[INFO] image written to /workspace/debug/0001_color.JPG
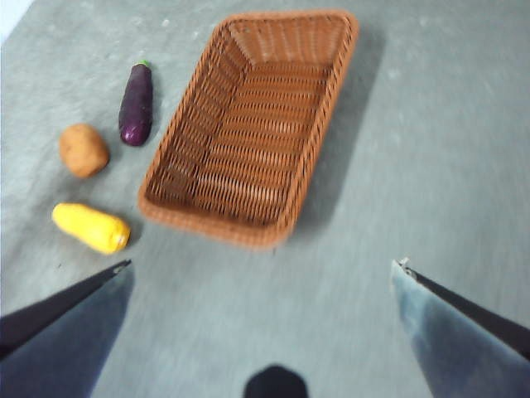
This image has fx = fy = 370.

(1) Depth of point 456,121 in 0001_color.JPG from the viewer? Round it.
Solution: 0.40m
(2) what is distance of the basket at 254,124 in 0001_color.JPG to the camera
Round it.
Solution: 0.47m
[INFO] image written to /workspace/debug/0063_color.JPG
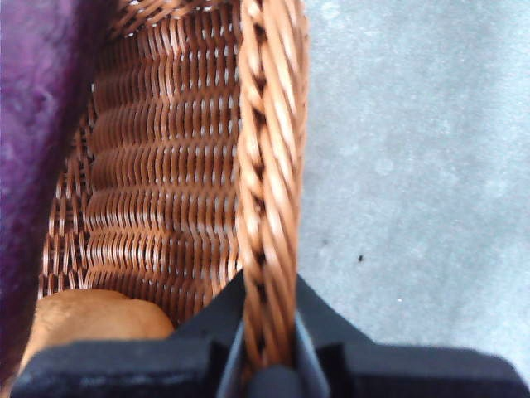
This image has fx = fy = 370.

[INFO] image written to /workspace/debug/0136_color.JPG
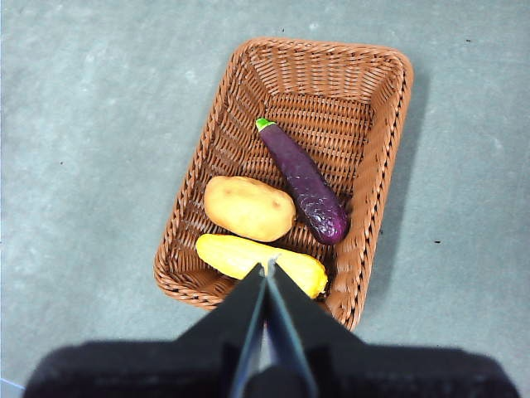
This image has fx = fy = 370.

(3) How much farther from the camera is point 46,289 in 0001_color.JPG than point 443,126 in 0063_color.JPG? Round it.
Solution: 0.26m
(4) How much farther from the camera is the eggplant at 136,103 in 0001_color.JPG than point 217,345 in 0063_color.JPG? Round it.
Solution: 0.46m
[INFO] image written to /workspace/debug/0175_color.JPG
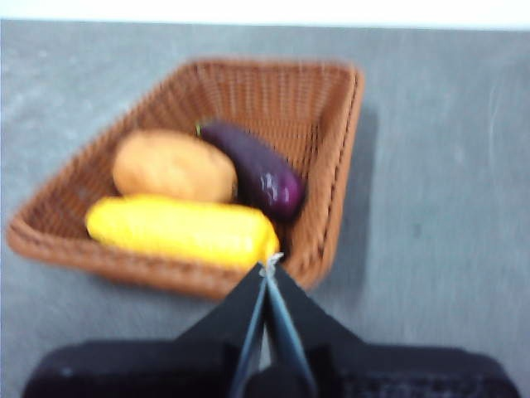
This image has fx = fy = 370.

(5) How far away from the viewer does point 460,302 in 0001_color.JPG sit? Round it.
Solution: 0.10m
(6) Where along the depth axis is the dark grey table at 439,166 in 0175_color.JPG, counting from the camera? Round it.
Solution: 0.34m
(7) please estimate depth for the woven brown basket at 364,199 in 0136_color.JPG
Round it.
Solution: 0.35m
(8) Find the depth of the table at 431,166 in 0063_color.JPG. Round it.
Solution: 0.22m
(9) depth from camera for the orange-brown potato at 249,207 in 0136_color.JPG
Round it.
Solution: 0.34m
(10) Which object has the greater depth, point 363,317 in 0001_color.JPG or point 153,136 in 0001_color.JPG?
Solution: Point 153,136 in 0001_color.JPG
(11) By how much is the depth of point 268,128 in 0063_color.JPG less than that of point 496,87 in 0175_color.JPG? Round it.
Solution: 0.36m
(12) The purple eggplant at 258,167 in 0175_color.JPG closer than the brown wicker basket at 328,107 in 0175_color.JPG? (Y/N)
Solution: Y
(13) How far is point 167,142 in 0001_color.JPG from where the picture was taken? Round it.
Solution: 0.43m
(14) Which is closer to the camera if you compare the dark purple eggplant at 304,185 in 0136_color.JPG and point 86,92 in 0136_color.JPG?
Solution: The dark purple eggplant at 304,185 in 0136_color.JPG
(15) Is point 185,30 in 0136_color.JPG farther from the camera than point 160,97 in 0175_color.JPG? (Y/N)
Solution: Y
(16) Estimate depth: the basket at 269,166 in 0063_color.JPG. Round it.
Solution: 0.09m
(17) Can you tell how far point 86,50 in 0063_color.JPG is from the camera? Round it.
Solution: 0.13m
